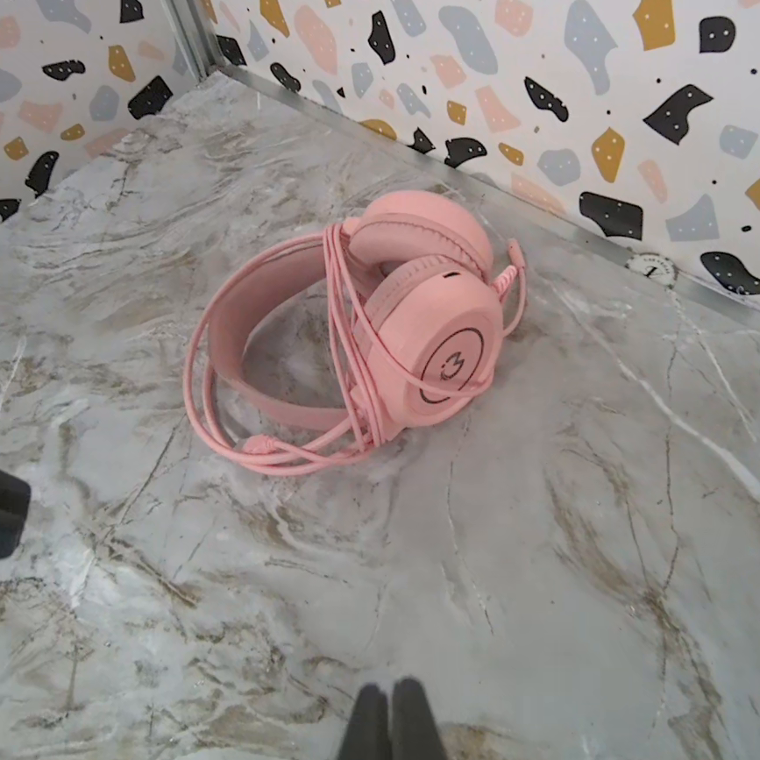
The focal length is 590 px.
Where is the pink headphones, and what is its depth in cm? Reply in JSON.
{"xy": [418, 330], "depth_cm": 33.2}
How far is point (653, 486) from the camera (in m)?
0.36
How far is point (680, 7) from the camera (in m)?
0.35
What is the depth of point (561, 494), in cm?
36.7
